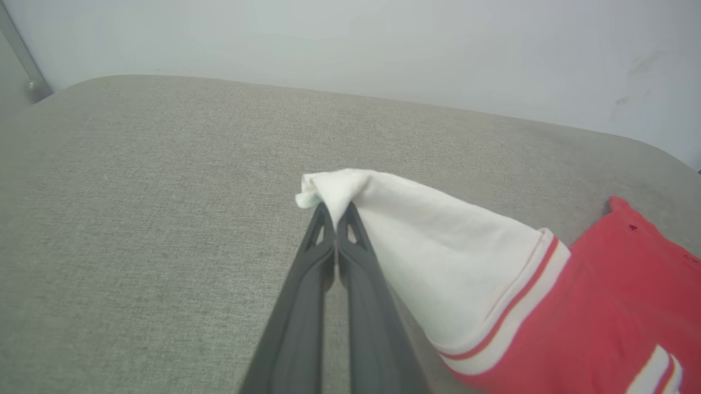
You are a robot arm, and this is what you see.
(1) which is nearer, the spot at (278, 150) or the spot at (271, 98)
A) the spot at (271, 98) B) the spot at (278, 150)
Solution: B)
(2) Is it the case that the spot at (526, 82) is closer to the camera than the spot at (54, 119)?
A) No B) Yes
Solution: A)
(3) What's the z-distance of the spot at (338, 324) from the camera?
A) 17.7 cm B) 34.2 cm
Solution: A)
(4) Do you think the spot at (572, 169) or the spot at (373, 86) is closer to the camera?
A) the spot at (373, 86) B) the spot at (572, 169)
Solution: B)
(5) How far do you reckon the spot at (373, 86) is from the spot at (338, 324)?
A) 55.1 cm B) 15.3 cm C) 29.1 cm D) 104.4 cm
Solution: A)
